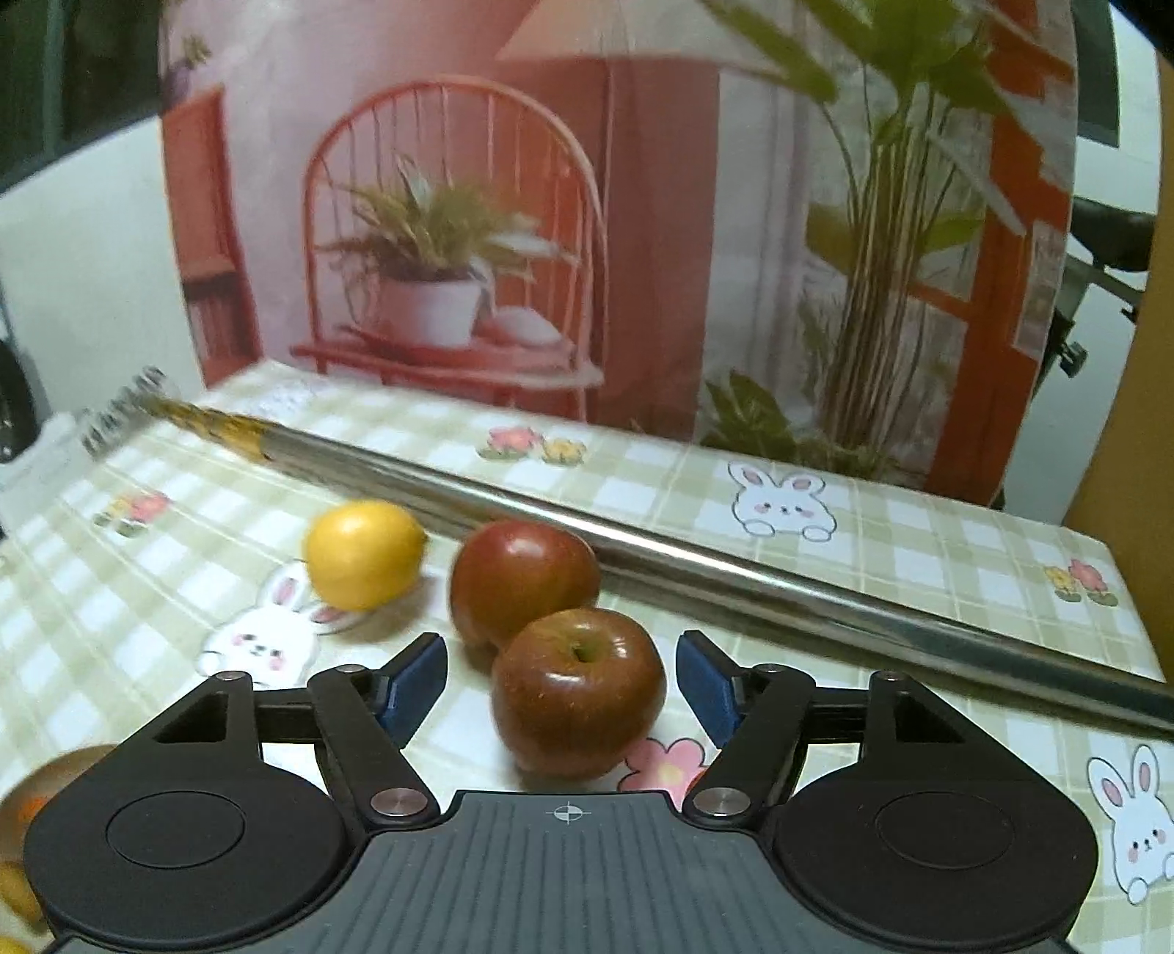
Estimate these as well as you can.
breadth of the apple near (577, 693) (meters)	0.063
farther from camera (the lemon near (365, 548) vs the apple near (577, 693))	lemon
